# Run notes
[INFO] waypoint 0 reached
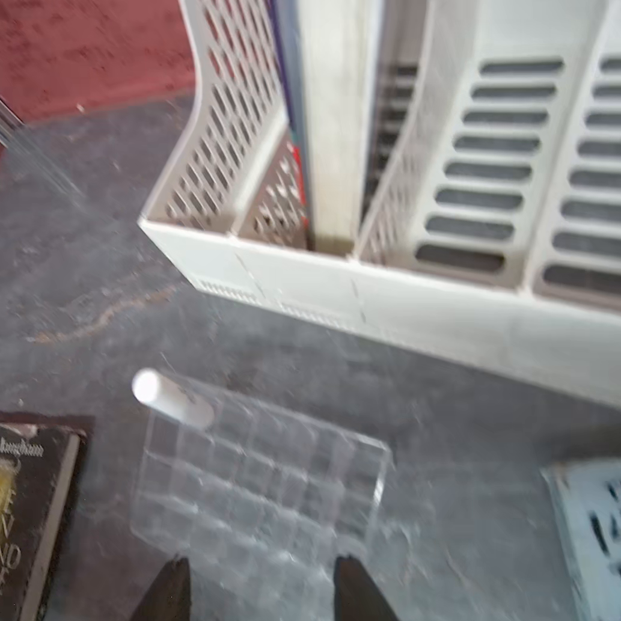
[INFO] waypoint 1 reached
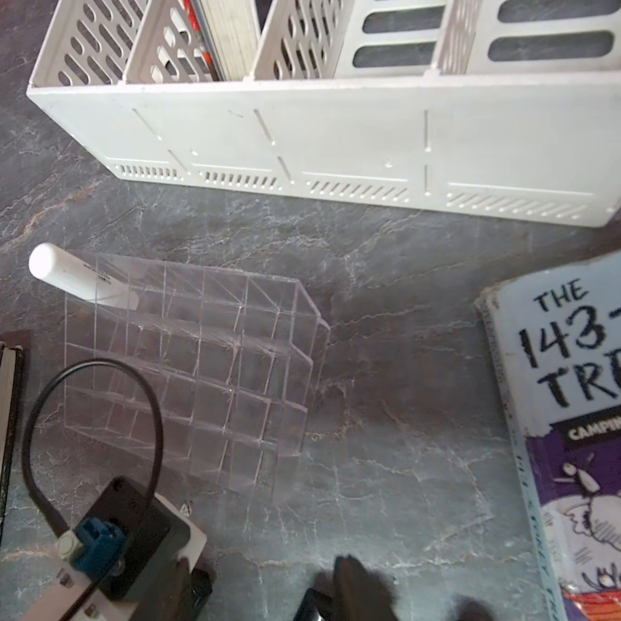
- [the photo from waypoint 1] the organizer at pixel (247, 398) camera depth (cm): 25.2
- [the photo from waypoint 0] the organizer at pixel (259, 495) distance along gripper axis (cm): 14.8
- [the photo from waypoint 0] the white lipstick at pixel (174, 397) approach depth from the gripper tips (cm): 13.9
